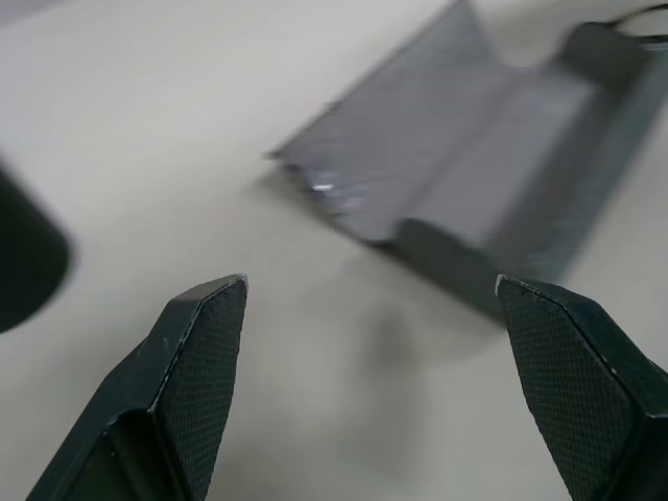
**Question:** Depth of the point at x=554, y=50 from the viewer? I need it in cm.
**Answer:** roughly 22.7 centimeters

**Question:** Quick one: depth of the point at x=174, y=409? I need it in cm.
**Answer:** roughly 6.1 centimeters

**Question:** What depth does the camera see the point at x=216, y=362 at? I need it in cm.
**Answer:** roughly 7.8 centimeters

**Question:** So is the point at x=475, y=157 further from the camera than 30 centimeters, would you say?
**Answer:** no

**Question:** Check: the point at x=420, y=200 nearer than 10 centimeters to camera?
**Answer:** no

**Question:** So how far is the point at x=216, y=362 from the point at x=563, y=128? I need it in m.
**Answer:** roughly 0.196 meters

